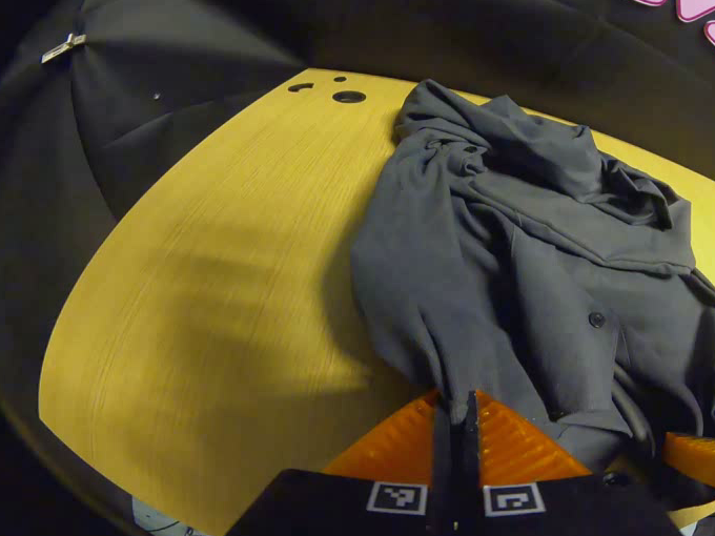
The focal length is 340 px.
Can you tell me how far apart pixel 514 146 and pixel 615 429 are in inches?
12.29

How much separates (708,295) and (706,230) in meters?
0.253

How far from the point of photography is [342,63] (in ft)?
1.759

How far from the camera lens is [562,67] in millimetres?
384

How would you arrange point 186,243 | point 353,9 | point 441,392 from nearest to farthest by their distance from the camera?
1. point 441,392
2. point 186,243
3. point 353,9

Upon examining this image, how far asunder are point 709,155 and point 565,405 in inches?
29.52

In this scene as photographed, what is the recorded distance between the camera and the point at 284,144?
0.382 metres

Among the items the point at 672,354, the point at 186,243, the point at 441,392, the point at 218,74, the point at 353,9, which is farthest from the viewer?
the point at 218,74

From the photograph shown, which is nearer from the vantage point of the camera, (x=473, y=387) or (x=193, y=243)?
(x=473, y=387)

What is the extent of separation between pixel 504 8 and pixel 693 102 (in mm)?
404

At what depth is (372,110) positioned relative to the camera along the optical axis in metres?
0.450

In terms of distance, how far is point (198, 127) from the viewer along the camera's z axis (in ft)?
1.896

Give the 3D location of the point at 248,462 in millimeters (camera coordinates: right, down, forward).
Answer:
(-74, 125, 158)

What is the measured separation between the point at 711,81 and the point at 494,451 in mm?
699

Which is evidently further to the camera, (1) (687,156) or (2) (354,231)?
(1) (687,156)

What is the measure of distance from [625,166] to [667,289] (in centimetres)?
19.6

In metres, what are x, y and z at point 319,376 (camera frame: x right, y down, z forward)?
(-0.027, 0.074, 0.196)

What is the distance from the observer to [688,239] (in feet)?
0.802

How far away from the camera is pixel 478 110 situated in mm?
317

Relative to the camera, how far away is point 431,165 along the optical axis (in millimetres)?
290

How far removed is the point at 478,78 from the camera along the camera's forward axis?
1.567 ft

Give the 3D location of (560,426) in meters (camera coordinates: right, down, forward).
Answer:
(0.099, 0.100, 0.137)

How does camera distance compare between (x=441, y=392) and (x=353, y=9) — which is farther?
(x=353, y=9)
